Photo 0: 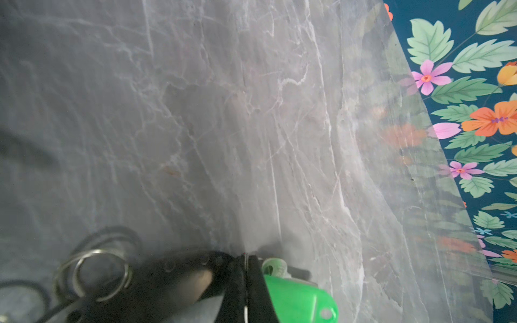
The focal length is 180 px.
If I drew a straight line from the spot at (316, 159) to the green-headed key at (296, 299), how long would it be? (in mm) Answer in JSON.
{"value_mm": 92}
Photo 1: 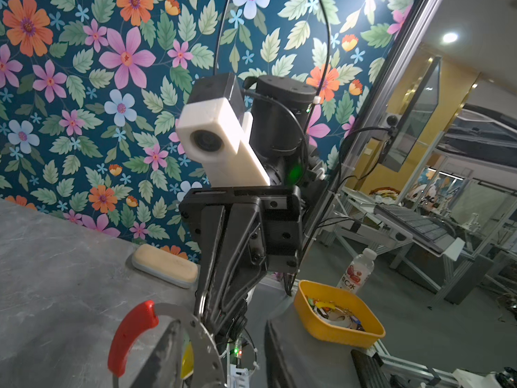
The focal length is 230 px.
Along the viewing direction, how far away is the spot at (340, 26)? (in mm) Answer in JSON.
{"value_mm": 610}
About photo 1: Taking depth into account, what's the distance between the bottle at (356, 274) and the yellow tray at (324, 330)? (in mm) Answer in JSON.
{"value_mm": 280}
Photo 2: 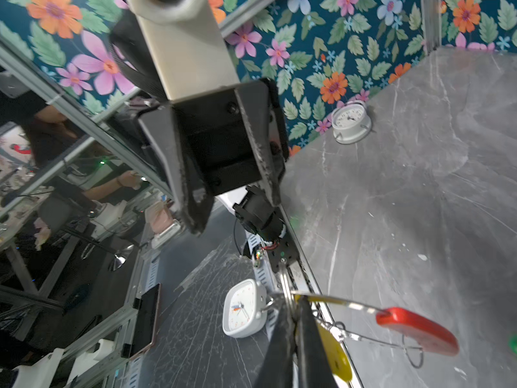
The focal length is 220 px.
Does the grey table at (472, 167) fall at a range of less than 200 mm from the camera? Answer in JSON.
{"value": false}
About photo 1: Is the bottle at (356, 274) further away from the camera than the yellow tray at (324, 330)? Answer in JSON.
{"value": true}
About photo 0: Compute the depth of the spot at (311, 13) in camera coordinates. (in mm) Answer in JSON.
{"value_mm": 160}
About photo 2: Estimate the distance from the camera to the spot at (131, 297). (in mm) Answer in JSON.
{"value_mm": 779}
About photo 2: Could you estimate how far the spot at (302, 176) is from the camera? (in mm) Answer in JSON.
{"value_mm": 652}
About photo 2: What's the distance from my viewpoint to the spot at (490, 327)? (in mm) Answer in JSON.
{"value_mm": 250}
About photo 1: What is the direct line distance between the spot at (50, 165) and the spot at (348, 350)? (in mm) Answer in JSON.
{"value_mm": 987}
